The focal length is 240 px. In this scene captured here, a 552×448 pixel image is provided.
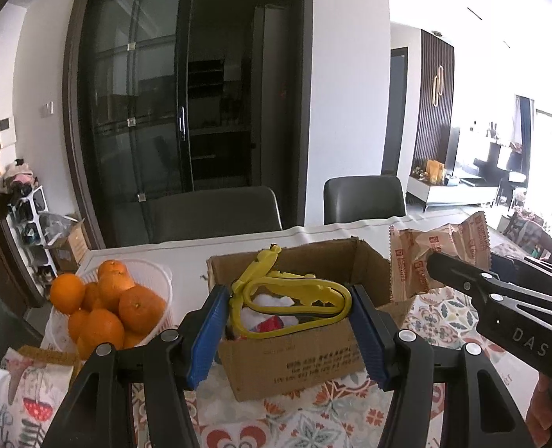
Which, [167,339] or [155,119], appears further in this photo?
[155,119]

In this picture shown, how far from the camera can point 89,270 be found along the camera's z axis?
38.9 cm

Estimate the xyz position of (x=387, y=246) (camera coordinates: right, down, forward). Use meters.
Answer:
(0.307, 0.062, 0.613)

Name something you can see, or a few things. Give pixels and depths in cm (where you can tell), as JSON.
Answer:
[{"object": "yellow rubbery toy", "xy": [291, 295]}, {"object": "patterned bag", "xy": [25, 404]}, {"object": "open cardboard box", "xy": [302, 357], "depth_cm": 23.0}]

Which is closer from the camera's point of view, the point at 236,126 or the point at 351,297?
the point at 351,297

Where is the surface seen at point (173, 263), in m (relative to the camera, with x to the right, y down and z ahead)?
(-0.251, 0.096, 0.545)

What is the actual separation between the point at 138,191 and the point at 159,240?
101.5cm

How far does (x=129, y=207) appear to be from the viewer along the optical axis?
143.8 centimetres

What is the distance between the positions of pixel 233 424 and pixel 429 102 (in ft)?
10.66

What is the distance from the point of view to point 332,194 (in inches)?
30.46

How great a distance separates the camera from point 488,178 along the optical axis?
2.72 m

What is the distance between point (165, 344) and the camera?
6.6 cm

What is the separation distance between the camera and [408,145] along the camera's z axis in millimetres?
2581

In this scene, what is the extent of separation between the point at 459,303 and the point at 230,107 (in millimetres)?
1604

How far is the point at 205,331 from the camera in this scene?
7.7 cm

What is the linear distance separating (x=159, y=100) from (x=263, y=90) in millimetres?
675

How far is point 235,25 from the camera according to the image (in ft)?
3.90

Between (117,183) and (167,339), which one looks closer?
(167,339)
